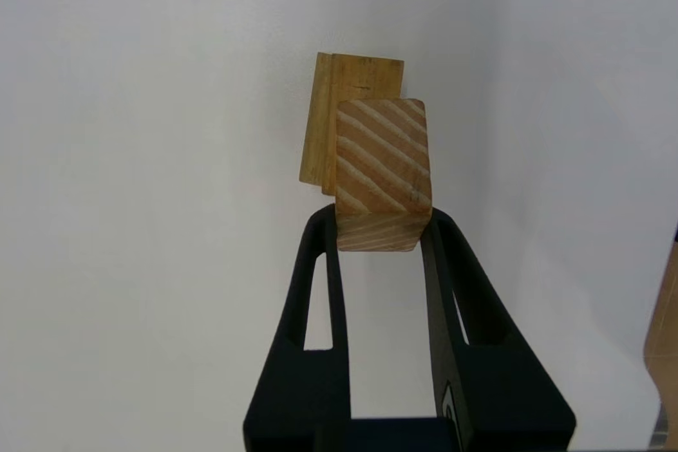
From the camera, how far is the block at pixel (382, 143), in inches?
~4.3 inches.
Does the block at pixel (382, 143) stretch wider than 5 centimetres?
No.
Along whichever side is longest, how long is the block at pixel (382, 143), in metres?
~0.043 metres.
